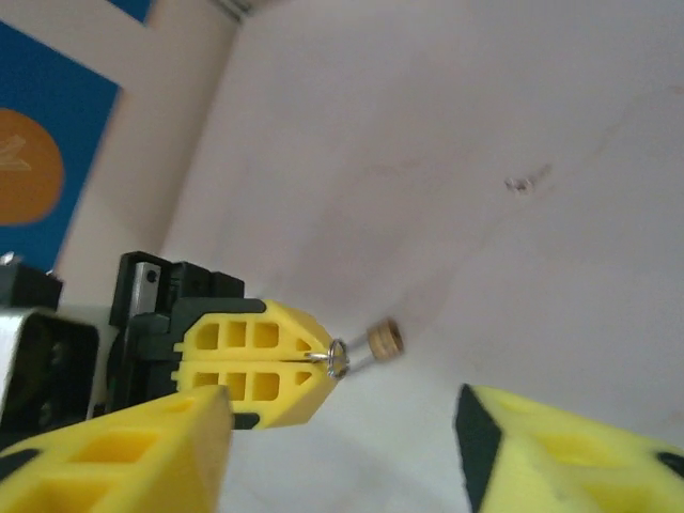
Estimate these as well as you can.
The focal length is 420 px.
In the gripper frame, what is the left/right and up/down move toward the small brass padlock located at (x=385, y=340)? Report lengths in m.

0.035 metres right, then 0.155 metres down

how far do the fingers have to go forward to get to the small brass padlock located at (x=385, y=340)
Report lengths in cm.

around 22.2 centimetres

